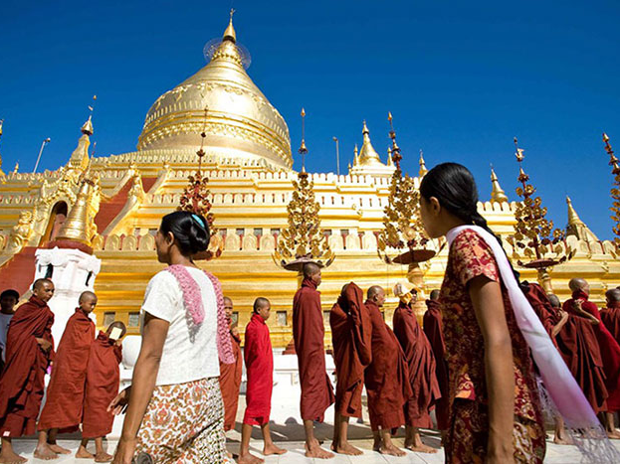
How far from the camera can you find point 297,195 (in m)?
8.76

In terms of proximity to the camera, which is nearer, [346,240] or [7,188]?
[346,240]

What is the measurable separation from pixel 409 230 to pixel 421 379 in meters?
3.54

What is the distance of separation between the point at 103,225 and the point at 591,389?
1537cm

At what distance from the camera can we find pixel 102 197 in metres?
15.8

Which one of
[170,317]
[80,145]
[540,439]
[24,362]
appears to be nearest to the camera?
[540,439]

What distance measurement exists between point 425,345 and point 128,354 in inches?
192

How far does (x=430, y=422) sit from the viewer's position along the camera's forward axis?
474cm

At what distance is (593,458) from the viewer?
51.5 inches

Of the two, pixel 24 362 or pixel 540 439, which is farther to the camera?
pixel 24 362

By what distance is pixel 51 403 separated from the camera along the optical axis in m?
4.21

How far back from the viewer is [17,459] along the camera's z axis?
377 centimetres

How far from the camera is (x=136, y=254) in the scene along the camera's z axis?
10.8m

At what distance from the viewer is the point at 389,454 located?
407 centimetres

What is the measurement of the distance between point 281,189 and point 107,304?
1074cm

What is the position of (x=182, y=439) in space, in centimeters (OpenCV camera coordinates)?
(-54, 88, 160)

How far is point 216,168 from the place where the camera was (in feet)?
70.9

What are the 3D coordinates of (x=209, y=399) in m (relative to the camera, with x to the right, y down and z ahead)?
(-0.47, 0.78, 1.74)

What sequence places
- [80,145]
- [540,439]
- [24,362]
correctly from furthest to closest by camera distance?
[80,145]
[24,362]
[540,439]

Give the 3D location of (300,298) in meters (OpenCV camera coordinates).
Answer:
(-0.12, 0.81, 4.61)

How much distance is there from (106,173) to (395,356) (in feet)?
66.2

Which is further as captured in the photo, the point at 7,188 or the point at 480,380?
the point at 7,188

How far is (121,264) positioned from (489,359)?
11143mm
